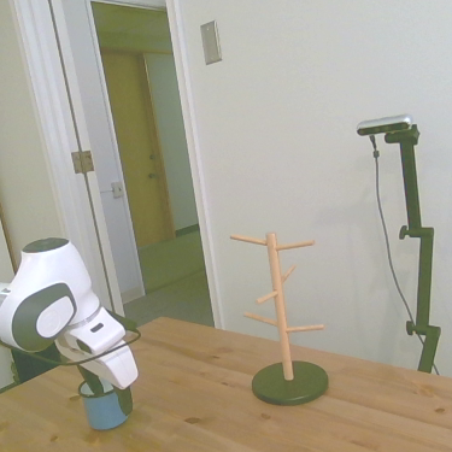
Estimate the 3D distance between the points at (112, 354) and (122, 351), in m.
0.017
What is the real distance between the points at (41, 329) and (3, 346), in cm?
6.4
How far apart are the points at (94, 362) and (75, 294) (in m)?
0.135
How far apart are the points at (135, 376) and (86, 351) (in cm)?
9.2
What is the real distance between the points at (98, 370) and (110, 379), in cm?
3.2
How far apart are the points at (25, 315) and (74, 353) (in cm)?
21.8
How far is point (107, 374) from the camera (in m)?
0.786
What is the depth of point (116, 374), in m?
0.758
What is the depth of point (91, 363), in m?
0.813
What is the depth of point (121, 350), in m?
0.765
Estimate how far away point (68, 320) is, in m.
0.702
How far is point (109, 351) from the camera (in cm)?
75.7
